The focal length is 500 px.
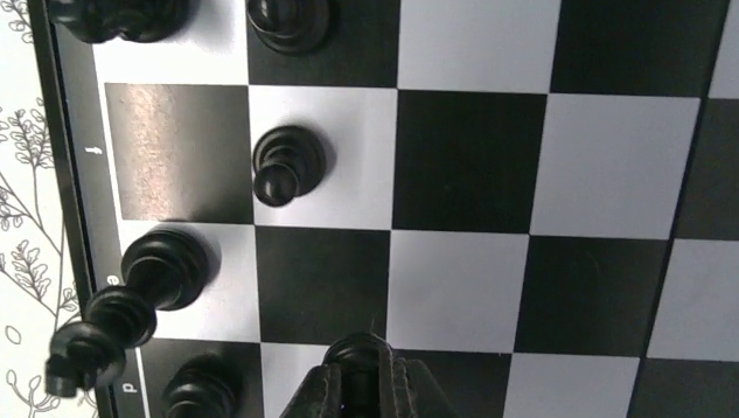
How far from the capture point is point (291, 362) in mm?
127

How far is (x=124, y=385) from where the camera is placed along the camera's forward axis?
131 mm

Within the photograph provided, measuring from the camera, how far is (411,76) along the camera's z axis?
0.10m

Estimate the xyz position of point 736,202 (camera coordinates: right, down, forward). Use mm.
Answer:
(81, -1, 112)

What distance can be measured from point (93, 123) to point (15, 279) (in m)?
0.06

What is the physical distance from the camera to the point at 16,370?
15.0 centimetres

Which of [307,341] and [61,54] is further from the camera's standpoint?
[307,341]

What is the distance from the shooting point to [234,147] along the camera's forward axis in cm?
11.0

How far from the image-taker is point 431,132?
0.356 feet

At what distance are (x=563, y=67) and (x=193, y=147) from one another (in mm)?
81

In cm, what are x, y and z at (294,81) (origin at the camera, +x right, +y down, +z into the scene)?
(-1.6, -2.7, 10.6)

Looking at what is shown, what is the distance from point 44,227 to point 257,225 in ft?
0.22

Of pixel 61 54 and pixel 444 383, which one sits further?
pixel 444 383

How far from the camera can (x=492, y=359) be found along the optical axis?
0.412 ft

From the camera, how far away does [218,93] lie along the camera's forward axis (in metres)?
0.11

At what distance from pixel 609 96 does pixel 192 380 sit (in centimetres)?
11.7

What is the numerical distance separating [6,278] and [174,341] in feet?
0.19

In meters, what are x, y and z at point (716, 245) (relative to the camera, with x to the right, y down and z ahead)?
(0.079, 0.008, 0.115)

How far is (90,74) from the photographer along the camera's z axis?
0.11m

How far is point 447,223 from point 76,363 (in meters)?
0.08

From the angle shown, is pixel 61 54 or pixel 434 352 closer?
pixel 61 54
